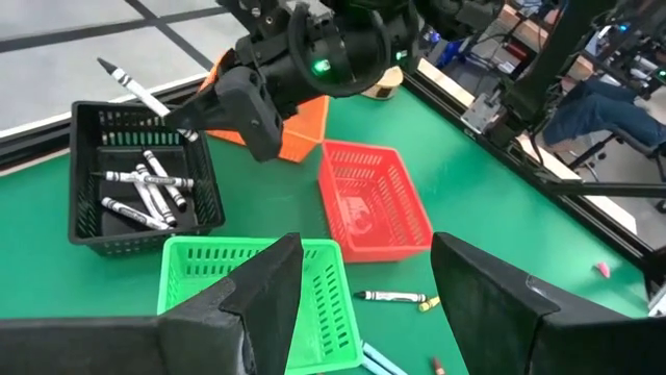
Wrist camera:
Q: In a vertically flipped version of this photo, is the green bin at (200, 258) on the left or right?
A: left
Q: Pushing it toward the image centre, which direction does the green bin at (200, 258) go: right or left?
A: right
